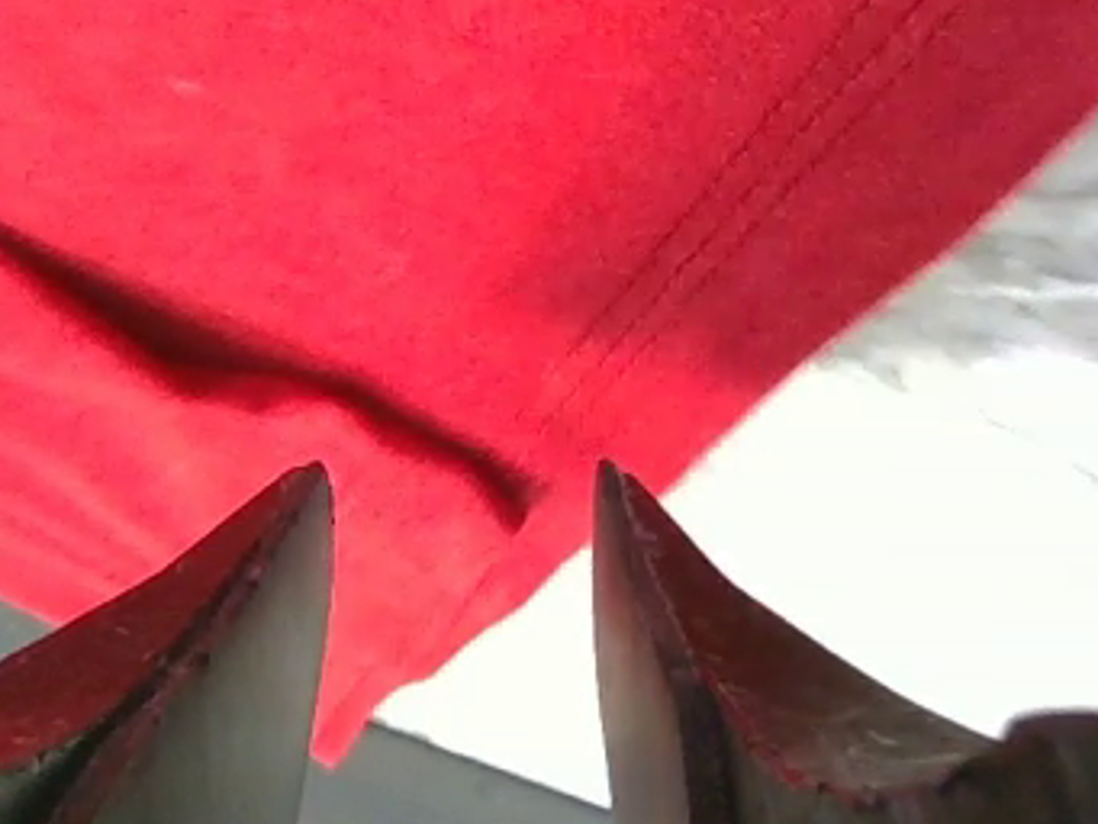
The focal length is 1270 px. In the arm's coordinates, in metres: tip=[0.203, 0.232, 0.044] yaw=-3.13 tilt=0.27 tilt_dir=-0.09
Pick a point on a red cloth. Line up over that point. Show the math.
Red cloth: pixel (194, 37)
Spot straight below the gripper: (524, 313)
Offset right in the picture ≈ -0.040 m
Offset up in the picture ≈ 0.038 m
Picture right, in the arm's axes = (cos(yaw), sin(yaw)) = (cos(-3.13), sin(-3.13)) = (-1.000, -0.012)
Picture up, in the arm's axes = (-sin(yaw), cos(yaw)) = (0.012, -1.000)
Move = offset right · picture right + offset up · picture up = -0.040 · (-1.000, -0.012) + 0.038 · (0.012, -1.000) = (0.040, -0.038) m
New position = tip + move = (0.203, 0.232) + (0.040, -0.038) = (0.243, 0.194) m
Length of the move = √(0.040² + (-0.038)²) = 0.055 m
Lined up before the move (within 0.02 m)? 0.055 ≥ 0.02, so no
